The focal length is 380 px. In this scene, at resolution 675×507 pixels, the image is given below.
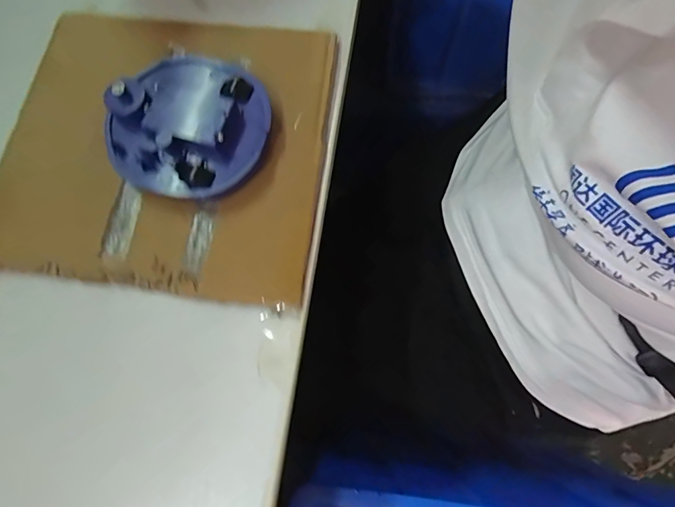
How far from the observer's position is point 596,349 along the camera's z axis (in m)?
0.27

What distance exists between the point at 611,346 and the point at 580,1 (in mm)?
214

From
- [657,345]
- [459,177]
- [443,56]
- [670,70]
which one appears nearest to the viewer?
[670,70]

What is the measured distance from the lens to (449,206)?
32.6cm

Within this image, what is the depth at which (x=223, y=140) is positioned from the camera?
24.8cm

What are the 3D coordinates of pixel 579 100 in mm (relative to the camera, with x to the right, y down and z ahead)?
(127, -80, 203)

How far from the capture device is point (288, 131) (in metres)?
0.28

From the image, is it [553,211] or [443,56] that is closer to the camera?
[553,211]

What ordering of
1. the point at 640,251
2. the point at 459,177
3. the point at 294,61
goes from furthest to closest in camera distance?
1. the point at 459,177
2. the point at 294,61
3. the point at 640,251

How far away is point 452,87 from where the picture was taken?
2.269ft

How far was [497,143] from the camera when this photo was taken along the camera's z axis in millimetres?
319

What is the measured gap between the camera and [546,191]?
0.711 feet

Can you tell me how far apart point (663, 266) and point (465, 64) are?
1.871 ft

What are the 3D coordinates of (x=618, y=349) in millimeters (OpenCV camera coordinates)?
(193, 66, 264)

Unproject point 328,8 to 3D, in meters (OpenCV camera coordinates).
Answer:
(-0.007, -0.202, 0.318)

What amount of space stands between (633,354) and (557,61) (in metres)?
0.20

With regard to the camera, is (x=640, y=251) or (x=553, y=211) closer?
(x=640, y=251)

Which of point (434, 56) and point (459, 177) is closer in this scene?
point (459, 177)

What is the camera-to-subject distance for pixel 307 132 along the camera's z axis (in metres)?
0.28

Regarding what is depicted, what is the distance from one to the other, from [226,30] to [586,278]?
31.6 cm

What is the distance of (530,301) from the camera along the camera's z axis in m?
0.28

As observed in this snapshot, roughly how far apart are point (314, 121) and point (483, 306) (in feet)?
0.66

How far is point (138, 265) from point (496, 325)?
10.65 inches
